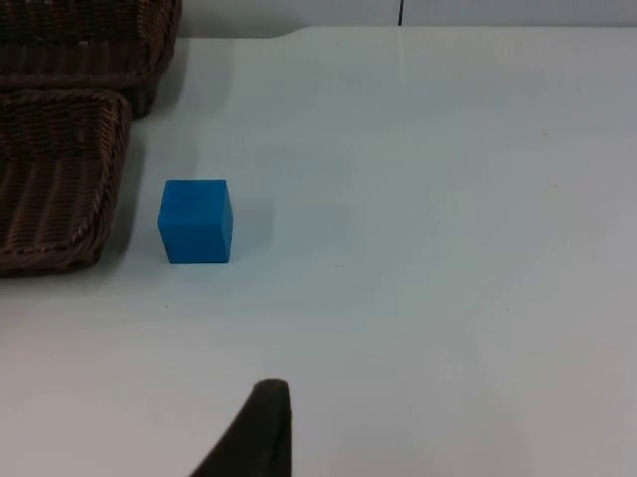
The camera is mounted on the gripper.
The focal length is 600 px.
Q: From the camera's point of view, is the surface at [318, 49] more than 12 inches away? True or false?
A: true
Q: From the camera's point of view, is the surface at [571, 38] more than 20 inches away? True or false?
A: true
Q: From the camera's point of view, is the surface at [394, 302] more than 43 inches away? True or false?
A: false
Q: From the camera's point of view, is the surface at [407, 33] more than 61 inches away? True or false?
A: false
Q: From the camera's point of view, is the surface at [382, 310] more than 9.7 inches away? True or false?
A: true
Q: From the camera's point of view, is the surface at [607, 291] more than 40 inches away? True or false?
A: false
